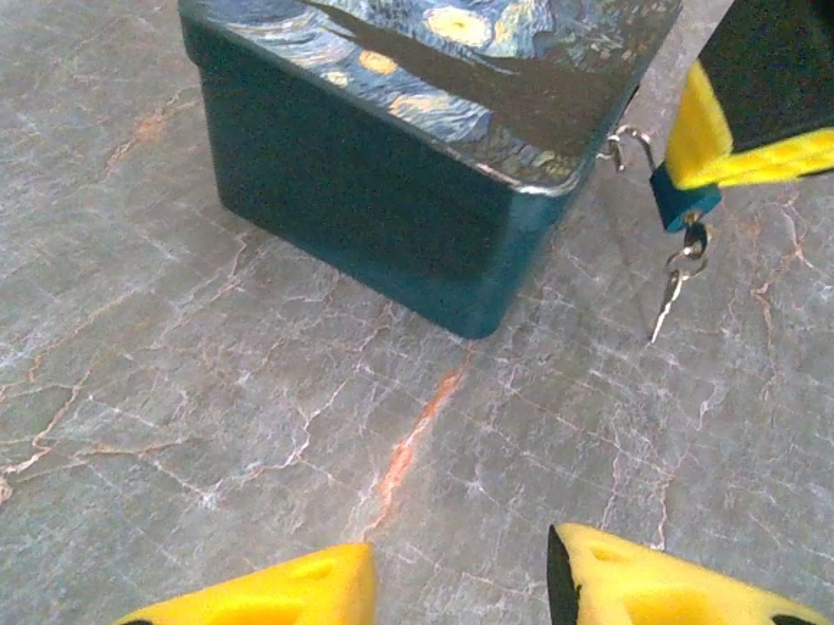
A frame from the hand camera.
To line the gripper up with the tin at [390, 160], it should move 2 cm left and 5 cm up.
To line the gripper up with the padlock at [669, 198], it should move 8 cm right and 3 cm up.
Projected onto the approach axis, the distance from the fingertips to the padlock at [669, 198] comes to 15 cm.
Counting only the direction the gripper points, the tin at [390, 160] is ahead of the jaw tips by 10 cm.
